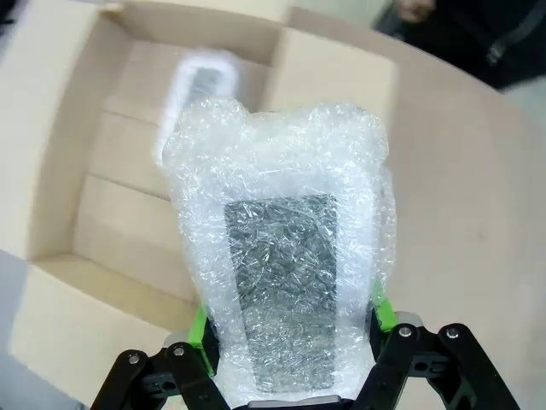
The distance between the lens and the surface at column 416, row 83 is 46.4 centimeters.
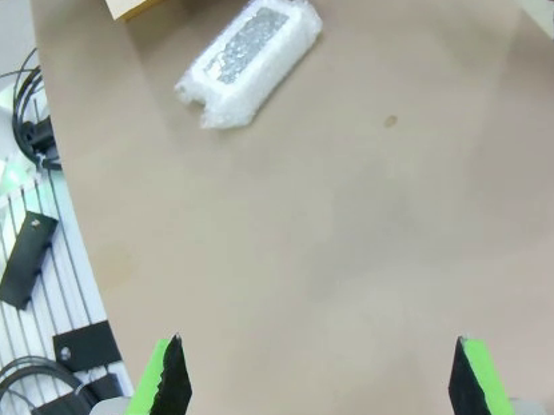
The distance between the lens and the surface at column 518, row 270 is 41.2 centimeters.
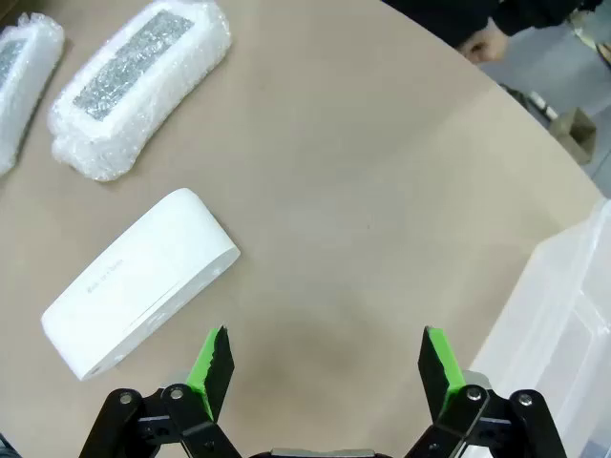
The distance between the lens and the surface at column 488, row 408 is 8.7 centimeters.
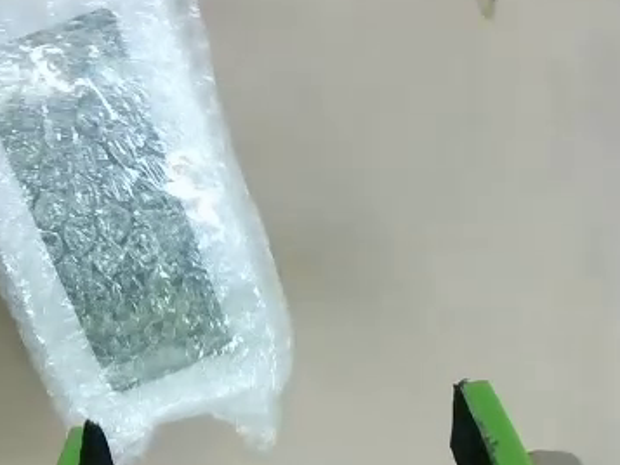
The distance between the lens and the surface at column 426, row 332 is 33.7 centimeters.
